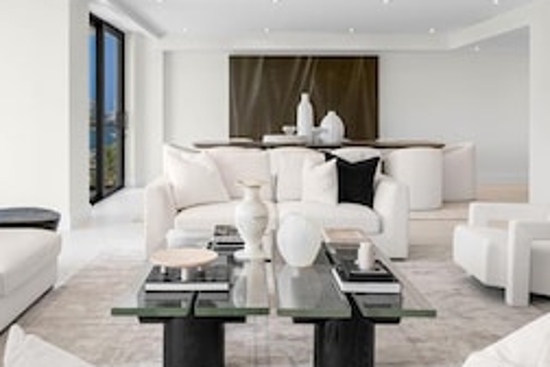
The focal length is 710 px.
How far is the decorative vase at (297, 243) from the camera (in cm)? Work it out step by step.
Opposite edges: (299, 212), (299, 268)
Physical size ≈ 28.5 cm
Size in the image = 268 - 212 = 56 px
Distance from the camera = focal length × physical size / size in the image = 710 × 28.5 / 56 = 361.3 cm
